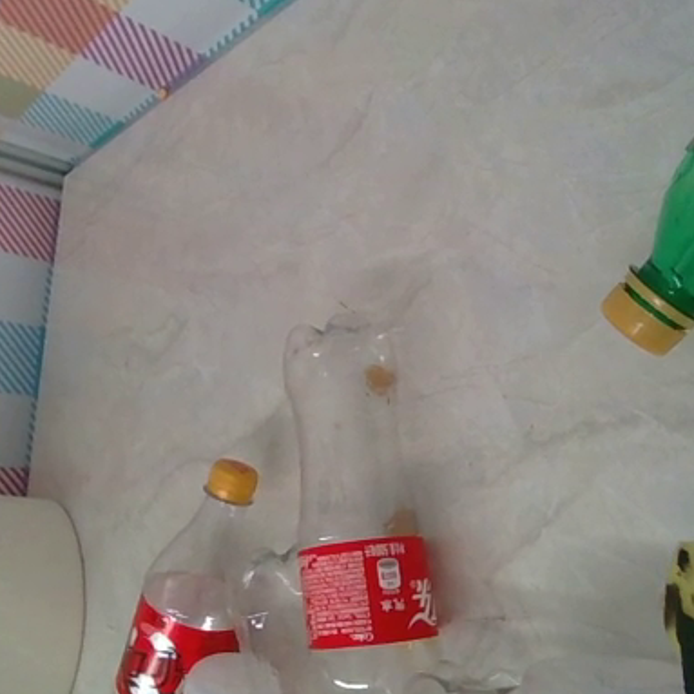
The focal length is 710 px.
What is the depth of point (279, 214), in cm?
51.7
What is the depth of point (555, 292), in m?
0.334
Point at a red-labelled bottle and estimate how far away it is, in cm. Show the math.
Position in the image: (183, 620)
Endpoints: (143, 593), (233, 621)
Apparent size = √((233 - 143)² + (621 - 593)²) = 94 px
Actual size ≈ 5.9 cm
Depth = focal length · actual size / apparent size = 710 · 5.9 / 94 = 44.6 cm
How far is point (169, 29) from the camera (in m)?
0.650
